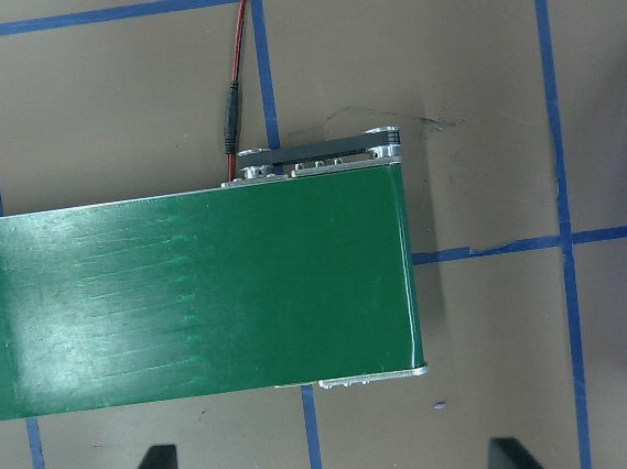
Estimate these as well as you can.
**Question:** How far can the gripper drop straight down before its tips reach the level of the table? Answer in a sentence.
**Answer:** I'd estimate 28.0 cm.

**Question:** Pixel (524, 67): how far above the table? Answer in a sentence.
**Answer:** Its height is 0.0 cm.

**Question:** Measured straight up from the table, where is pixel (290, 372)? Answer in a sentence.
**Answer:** It's 6.9 cm up.

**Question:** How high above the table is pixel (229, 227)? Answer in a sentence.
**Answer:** It's 6.5 cm up.

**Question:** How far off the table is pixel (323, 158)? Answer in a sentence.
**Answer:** Its height is 5.1 cm.

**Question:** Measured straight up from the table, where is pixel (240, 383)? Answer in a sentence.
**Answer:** It's 6.9 cm up.

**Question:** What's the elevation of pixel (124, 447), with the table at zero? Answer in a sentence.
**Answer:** Its height is 0.0 cm.

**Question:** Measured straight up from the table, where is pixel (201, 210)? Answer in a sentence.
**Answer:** It's 6.5 cm up.

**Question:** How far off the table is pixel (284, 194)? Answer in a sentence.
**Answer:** Its height is 6.6 cm.

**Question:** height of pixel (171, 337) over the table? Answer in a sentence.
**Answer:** It's 6.6 cm up.

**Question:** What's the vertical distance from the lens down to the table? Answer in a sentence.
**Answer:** The camera is at 43.5 cm.

